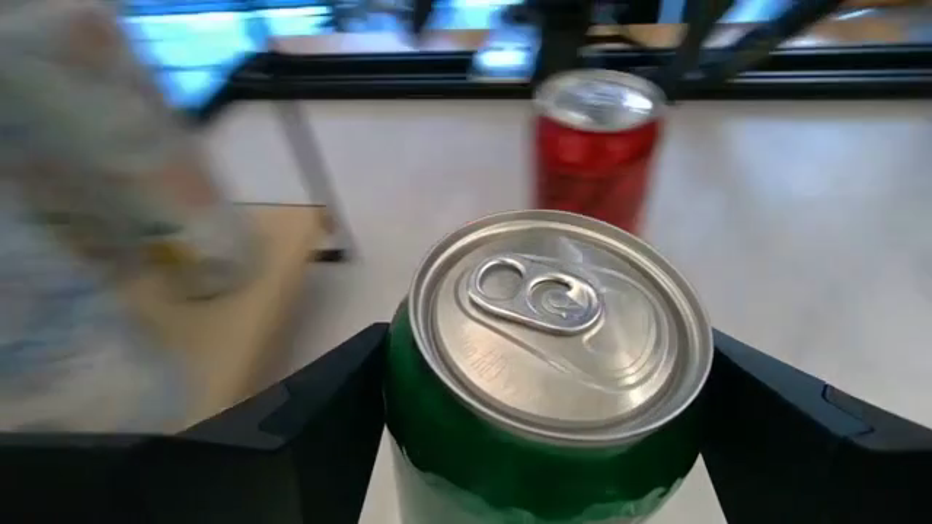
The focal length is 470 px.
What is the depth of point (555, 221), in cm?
9.9
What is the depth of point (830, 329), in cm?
26.6
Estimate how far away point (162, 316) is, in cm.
25.3
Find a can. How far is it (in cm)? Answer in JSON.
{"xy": [548, 366], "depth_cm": 7.9}
